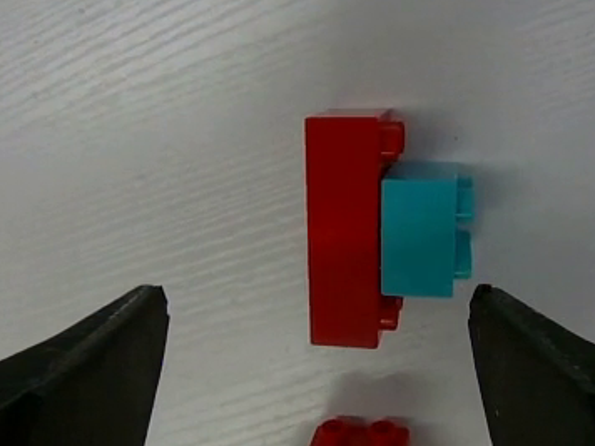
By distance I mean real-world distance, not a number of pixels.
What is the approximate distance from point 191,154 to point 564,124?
11.3 centimetres

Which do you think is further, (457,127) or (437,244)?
(457,127)

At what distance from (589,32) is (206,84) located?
0.366 ft

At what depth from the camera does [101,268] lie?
0.23 metres

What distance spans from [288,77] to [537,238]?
0.288 ft

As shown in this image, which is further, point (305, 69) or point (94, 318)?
point (305, 69)

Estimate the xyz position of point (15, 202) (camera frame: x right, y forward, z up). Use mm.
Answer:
(-98, 231, 7)

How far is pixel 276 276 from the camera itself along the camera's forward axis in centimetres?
21.4

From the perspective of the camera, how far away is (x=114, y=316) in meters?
0.12

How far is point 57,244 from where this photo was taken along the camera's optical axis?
0.758 feet

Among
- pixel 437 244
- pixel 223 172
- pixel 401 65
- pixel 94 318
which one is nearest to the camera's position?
pixel 94 318

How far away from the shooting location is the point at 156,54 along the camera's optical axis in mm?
206

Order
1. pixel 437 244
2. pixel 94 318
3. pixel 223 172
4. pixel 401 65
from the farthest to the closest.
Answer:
pixel 223 172 → pixel 401 65 → pixel 437 244 → pixel 94 318

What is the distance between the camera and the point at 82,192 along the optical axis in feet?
0.73

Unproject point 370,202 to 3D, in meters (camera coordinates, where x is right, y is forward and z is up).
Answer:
(0.019, 0.169, 0.005)

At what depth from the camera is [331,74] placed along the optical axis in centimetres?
19.4

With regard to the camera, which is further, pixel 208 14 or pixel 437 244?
pixel 208 14

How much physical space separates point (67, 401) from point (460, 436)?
0.15m

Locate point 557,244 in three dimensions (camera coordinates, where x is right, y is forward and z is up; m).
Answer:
(0.076, 0.191, -0.006)

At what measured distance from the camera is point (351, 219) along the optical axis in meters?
0.17

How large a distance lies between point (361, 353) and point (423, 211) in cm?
6.6

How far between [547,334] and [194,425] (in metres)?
0.16

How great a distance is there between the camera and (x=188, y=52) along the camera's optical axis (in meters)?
0.20
